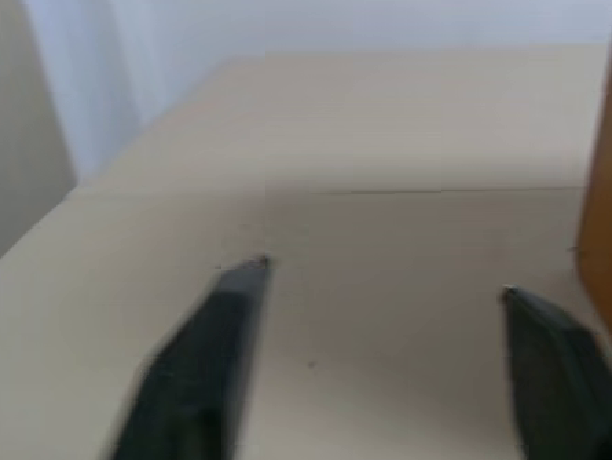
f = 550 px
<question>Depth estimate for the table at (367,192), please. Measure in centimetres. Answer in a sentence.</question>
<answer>Along the camera's viewing axis, the table at (367,192) is 33.8 cm out.</answer>
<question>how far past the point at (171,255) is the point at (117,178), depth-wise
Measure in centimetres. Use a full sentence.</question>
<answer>The depth of the point at (117,178) minus the depth of the point at (171,255) comes out to 11.2 cm.</answer>
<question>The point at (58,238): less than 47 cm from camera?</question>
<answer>yes</answer>
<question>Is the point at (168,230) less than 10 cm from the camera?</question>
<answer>no</answer>
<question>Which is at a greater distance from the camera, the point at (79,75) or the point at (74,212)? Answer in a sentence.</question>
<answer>Between the point at (79,75) and the point at (74,212), the greater distance from the camera belongs to the point at (79,75).</answer>
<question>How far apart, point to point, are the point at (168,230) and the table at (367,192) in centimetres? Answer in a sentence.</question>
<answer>Between the point at (168,230) and the table at (367,192), the distance is 12.3 cm.</answer>
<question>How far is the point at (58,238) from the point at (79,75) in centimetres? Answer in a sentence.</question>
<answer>Going straight from the point at (58,238) to the point at (79,75) covers 48.8 cm.</answer>
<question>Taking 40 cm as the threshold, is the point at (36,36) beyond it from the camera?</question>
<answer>yes</answer>
